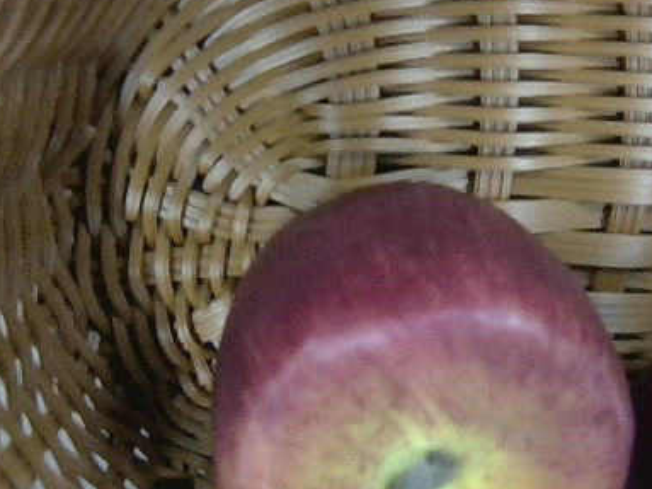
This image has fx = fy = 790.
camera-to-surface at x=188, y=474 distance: 19.8 centimetres
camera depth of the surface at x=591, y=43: 17.0 centimetres
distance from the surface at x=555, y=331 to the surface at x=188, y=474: 11.1 centimetres
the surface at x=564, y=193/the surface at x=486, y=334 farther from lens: The surface at x=564, y=193
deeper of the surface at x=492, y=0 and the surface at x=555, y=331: The surface at x=492, y=0
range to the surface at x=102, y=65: 16.4 centimetres
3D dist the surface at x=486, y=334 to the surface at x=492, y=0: 8.0 centimetres
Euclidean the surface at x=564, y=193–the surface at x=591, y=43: 3.5 centimetres
